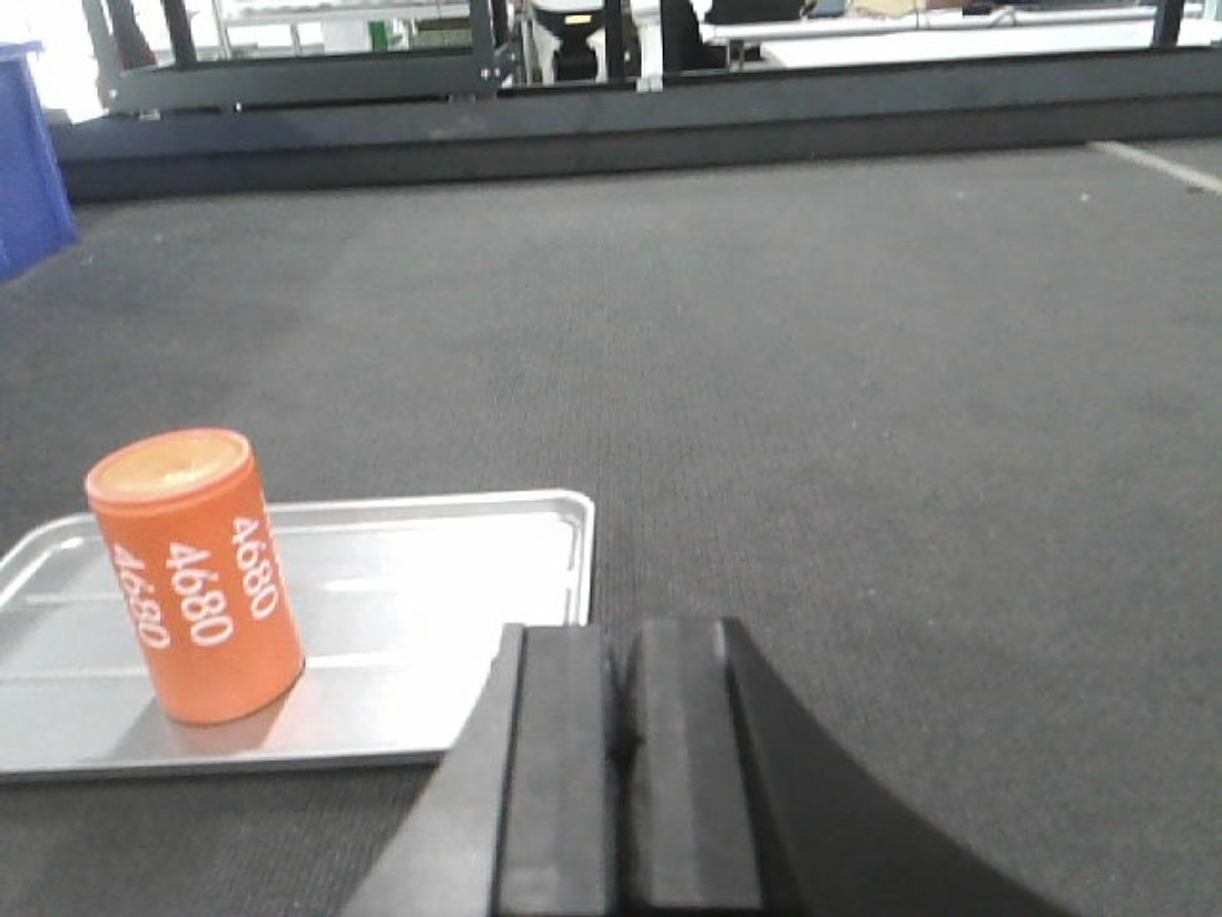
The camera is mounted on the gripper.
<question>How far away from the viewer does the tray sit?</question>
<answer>35.1 cm.</answer>
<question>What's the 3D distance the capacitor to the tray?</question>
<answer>9.6 cm.</answer>
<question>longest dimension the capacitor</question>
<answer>9.3 cm.</answer>
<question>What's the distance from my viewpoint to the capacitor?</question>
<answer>27.7 cm.</answer>
